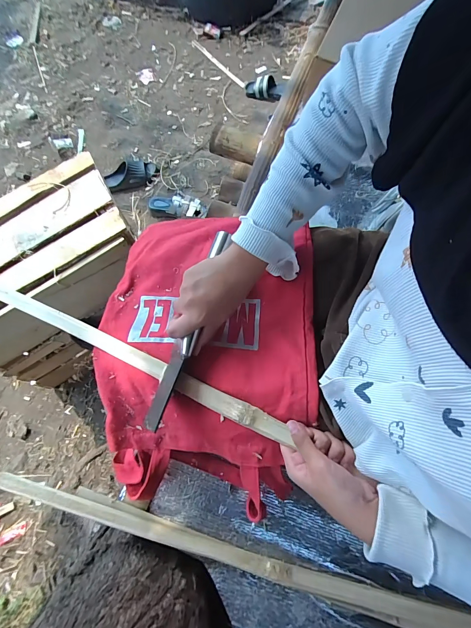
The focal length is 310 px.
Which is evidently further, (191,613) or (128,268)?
(128,268)

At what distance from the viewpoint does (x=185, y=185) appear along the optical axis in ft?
4.181

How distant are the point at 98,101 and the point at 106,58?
1.068 ft

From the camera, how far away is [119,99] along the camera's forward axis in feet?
4.829

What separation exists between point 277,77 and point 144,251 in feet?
5.049

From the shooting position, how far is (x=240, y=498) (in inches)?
18.66

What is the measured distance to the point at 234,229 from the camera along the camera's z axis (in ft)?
1.560

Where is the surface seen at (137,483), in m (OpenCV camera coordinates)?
(-0.145, 0.251, 0.455)

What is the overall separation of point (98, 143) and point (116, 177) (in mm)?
247

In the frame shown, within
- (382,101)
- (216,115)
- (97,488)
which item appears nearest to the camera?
(382,101)

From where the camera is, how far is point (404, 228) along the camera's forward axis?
0.891 feet

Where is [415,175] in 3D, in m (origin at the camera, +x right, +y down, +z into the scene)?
(0.151, -0.116, 0.257)

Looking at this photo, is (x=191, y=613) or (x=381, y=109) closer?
(x=381, y=109)

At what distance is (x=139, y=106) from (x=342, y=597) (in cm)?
182.3

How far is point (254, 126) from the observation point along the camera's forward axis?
1.420 m

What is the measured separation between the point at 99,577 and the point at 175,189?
1.223 metres

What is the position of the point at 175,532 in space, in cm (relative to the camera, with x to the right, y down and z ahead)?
(-8.7, 31.7, 44.5)

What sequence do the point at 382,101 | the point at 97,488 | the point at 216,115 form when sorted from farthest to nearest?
the point at 216,115, the point at 97,488, the point at 382,101

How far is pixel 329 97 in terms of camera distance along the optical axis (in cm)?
29.9

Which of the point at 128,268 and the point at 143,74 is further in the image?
the point at 143,74

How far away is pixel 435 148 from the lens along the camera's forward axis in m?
0.231

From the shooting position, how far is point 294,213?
13.71 inches

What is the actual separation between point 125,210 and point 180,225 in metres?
0.846
